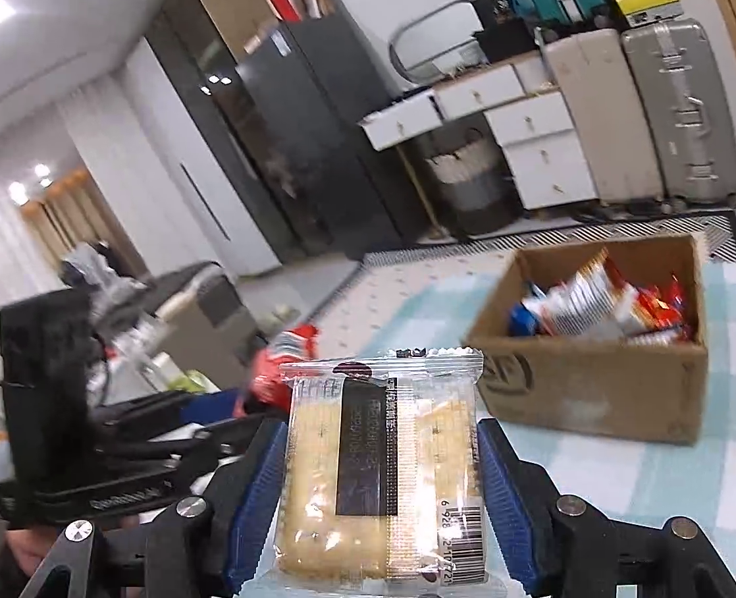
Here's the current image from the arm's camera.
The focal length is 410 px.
### What is the distance between the camera and the spot at pixel (x=322, y=130)? Use a full sentence.
The scene depth at the spot at pixel (x=322, y=130) is 2.33m.

### Give the pixel coordinates of a cracker pack.
(x=380, y=466)

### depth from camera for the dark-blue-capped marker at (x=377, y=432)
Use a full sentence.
I can't see the dark-blue-capped marker here.

### What distance is the spot at pixel (x=521, y=103) from the camera at? Use a full sentence.
In camera coordinates, the spot at pixel (x=521, y=103) has a depth of 1.60m.

